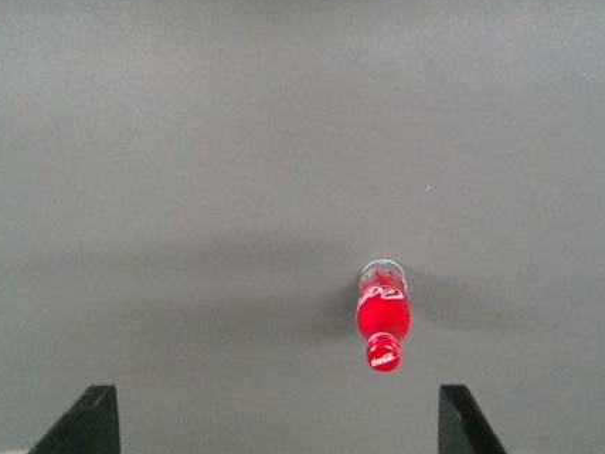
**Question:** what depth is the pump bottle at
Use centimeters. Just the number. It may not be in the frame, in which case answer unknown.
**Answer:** unknown

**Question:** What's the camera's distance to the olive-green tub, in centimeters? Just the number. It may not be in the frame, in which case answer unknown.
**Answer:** unknown

